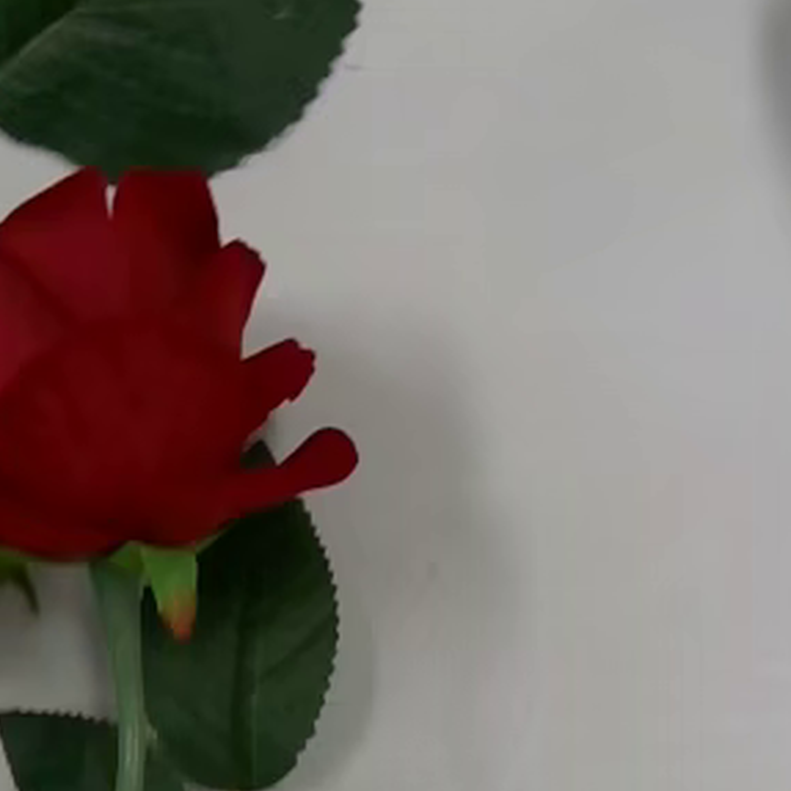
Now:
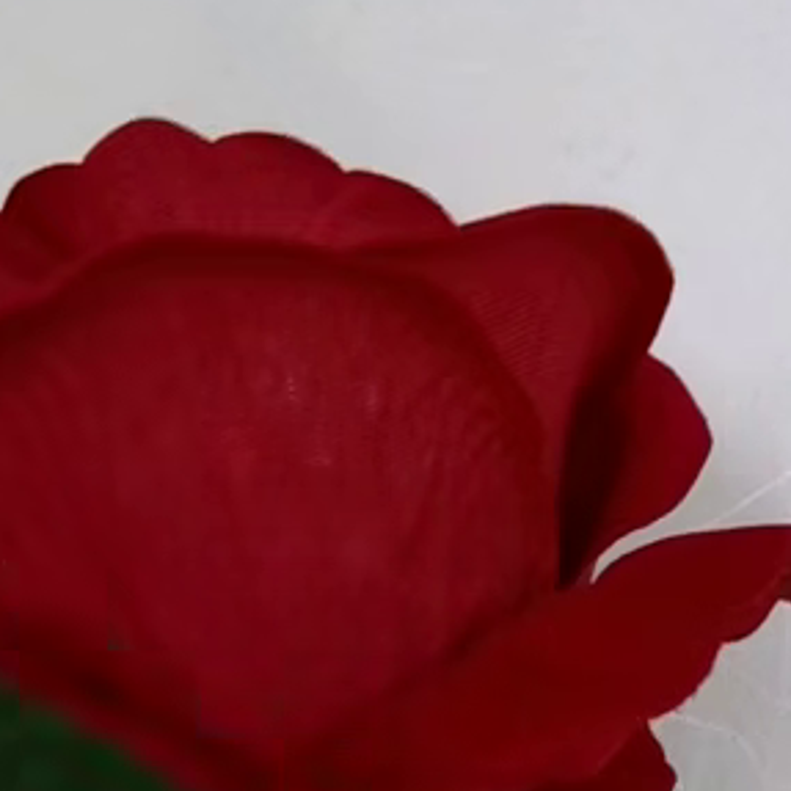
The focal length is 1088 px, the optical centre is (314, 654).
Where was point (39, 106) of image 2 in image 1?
out of view
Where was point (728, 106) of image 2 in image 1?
hidden
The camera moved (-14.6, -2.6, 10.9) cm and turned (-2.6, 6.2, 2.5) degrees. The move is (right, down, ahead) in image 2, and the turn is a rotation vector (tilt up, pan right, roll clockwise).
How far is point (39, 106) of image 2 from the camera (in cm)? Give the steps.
Same point in image 1: out of view, so can't triangulate
Depth ≈ 13.5 cm
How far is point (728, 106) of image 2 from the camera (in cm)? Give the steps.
Same point in image 1: hidden, so can't triangulate
Depth ≈ 13.1 cm
